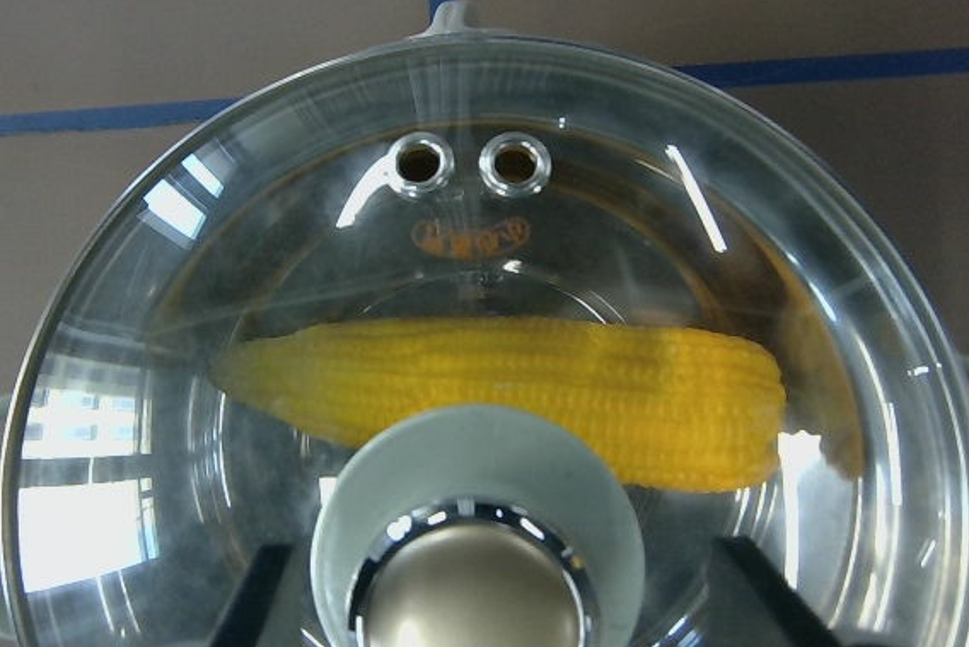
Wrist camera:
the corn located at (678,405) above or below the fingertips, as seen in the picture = above
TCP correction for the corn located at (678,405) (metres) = right: 0.057 and up: 0.015
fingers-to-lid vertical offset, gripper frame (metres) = up: 0.078
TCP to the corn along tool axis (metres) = 0.071
